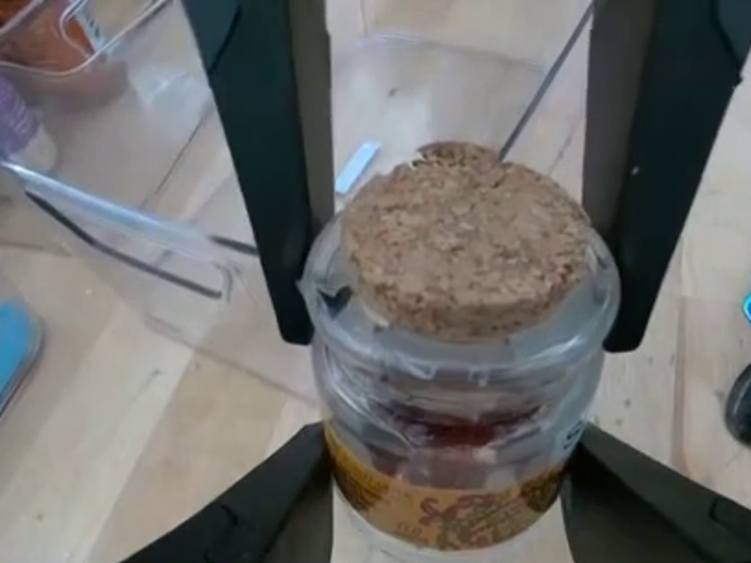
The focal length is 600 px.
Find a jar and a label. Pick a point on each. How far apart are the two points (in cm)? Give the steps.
Jar: pixel (456, 388), depth ≈ 6.4 cm
Label: pixel (451, 519), depth ≈ 7.9 cm
Gap in the image plane ≈ 1.9 cm
Depth gap = 7.9 − 6.4 = 1.5 cm
Straight-line distance = √(gap in the image plane² + depth gap²) = √(1.9² + 1.5²) = 2.4 cm
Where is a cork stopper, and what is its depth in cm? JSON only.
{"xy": [464, 242], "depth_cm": 6.6}
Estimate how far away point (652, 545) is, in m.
0.071
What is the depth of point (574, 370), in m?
0.068
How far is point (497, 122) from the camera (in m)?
0.308
